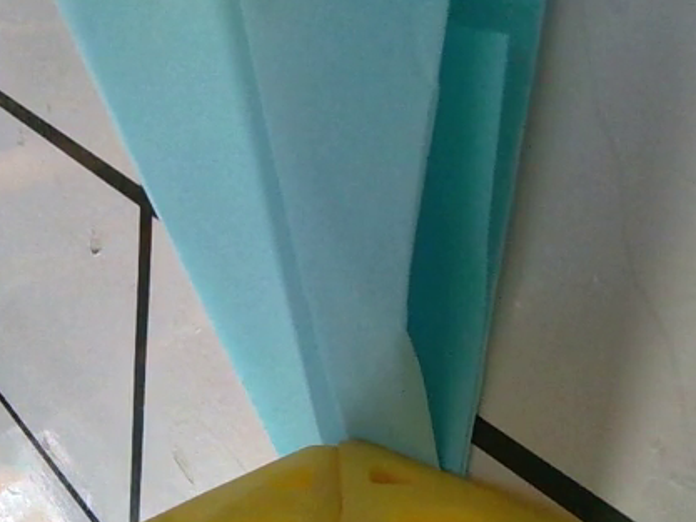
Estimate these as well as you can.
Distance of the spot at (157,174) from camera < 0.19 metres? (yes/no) yes
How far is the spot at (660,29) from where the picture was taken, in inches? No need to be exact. 2 inches
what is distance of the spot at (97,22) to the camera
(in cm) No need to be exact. 11 centimetres
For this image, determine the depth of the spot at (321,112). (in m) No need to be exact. 0.08 metres
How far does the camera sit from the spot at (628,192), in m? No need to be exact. 0.06 metres
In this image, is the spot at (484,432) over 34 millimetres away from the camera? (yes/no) yes
